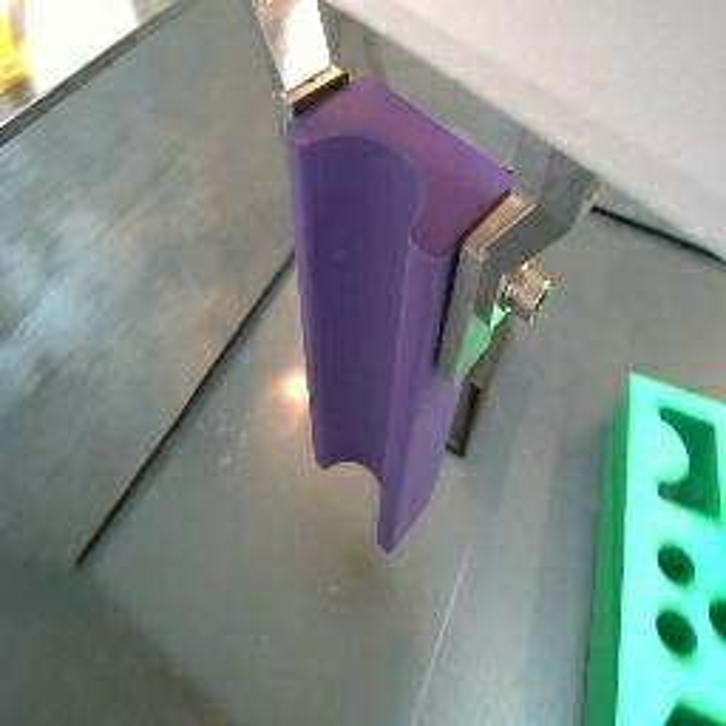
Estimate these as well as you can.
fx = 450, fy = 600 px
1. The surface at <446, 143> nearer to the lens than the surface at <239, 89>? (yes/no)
Yes.
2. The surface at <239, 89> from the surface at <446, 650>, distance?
~430 mm.
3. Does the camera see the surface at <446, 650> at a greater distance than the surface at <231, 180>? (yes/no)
No.
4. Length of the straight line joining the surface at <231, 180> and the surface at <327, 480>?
~242 mm.
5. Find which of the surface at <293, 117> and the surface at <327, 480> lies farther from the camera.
The surface at <327, 480>.
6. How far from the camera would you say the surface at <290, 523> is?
~341 mm.
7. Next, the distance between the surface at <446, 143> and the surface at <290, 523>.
~266 mm.
